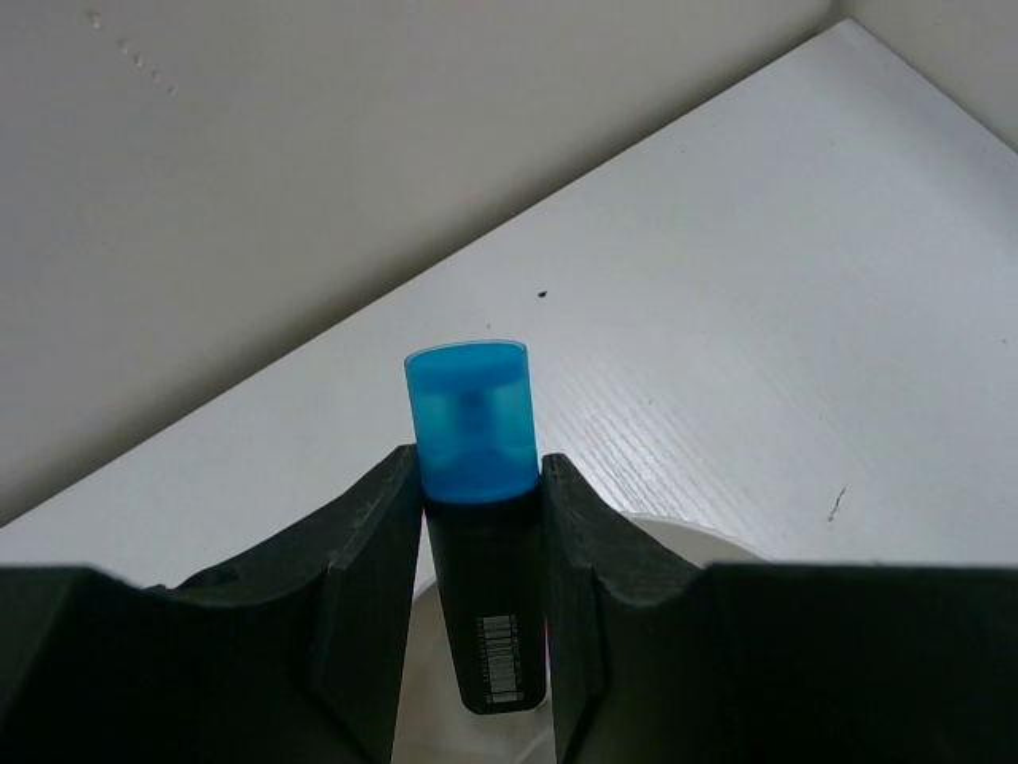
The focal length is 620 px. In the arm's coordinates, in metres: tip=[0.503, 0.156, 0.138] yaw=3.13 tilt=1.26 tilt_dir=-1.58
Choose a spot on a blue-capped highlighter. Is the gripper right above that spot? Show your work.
Blue-capped highlighter: pixel (471, 405)
Going straight down, the gripper lands at: (479, 462)
Offset right in the picture: about 0.000 m
Offset up in the picture: about 0.005 m
Picture right, in the arm's axes = (cos(yaw), sin(yaw)) = (cos(3.13), sin(3.13)) = (-1.000, 0.012)
Picture up, in the arm's axes = (-sin(yaw), cos(yaw)) = (-0.012, -1.000)
Move = offset right * picture right + offset up * picture up = 0.000 * (-1.000, 0.012) + 0.005 * (-0.012, -1.000) = (0.000, -0.005) m
New position = tip + move = (0.503, 0.156) + (0.000, -0.005) = (0.503, 0.151) m
Distance to move = sqrt(0.000^2 + (-0.005)^2) = 0.005 m
Lined up (within 0.02 m)? 0.005 < 0.02, so yes
